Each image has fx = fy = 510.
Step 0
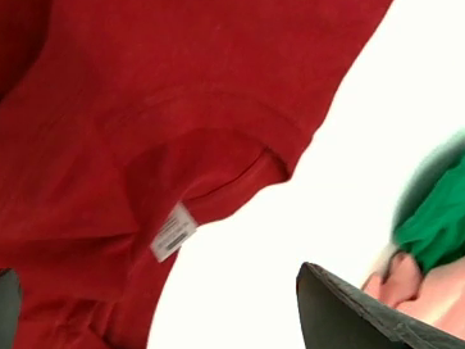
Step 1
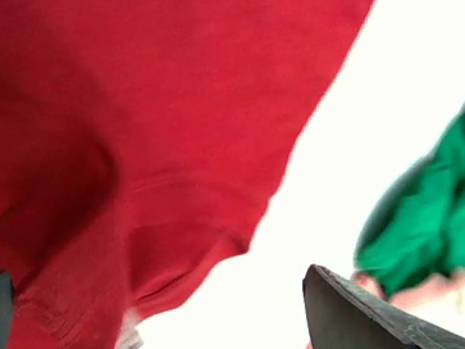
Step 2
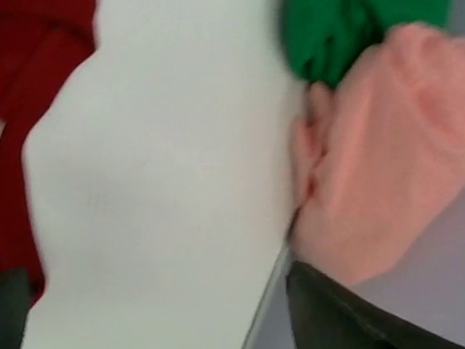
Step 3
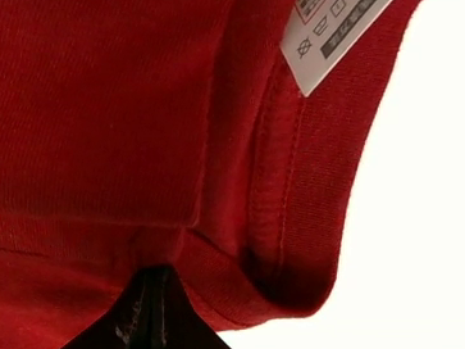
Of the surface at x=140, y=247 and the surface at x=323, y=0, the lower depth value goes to the surface at x=323, y=0.
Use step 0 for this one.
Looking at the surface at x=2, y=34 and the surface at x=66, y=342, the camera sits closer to the surface at x=2, y=34.
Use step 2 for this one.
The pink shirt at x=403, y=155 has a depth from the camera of 37.8 centimetres.
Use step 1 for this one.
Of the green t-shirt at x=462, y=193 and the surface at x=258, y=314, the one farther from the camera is the green t-shirt at x=462, y=193.
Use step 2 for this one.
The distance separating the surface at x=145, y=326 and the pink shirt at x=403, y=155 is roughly 22.2 centimetres.
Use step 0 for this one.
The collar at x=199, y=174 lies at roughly 25.6 centimetres from the camera.
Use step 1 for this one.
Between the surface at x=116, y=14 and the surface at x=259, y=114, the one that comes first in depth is the surface at x=116, y=14.
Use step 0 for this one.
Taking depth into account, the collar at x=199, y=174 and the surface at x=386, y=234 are 23.5 centimetres apart.
